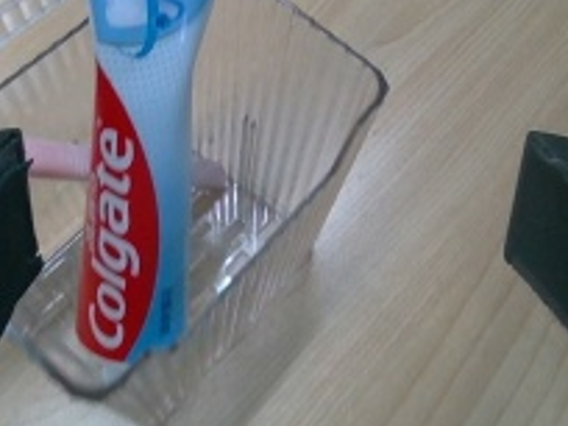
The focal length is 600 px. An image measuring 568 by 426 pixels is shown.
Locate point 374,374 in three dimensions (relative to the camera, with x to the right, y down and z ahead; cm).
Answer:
(3.3, 6.0, 23.3)

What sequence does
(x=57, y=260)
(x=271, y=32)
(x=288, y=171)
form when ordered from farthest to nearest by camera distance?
(x=57, y=260), (x=288, y=171), (x=271, y=32)

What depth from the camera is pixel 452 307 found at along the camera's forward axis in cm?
24.7

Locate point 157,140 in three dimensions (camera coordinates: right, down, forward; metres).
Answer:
(-0.034, -0.019, 0.156)

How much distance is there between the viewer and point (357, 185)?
268 millimetres

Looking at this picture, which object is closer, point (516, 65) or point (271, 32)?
point (271, 32)

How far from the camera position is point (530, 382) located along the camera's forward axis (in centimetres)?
23.8

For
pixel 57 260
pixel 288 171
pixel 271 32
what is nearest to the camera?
pixel 271 32

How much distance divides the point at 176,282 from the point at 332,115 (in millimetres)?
68

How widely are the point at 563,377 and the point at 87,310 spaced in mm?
177

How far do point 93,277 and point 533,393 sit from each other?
16.7cm

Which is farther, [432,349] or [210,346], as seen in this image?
[432,349]

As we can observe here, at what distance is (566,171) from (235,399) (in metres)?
0.164

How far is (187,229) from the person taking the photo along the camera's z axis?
176 millimetres

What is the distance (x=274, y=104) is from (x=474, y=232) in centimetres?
11.7

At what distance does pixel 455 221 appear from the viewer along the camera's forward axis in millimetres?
265

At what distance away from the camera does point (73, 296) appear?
23.4 centimetres

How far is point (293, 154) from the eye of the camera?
0.204m

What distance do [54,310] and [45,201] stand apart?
4.2 centimetres

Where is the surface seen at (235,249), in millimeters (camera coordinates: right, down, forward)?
(-20, 14, 246)

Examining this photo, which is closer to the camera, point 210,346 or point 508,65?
point 210,346

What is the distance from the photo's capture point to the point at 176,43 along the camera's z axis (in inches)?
5.82

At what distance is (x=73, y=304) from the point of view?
232mm
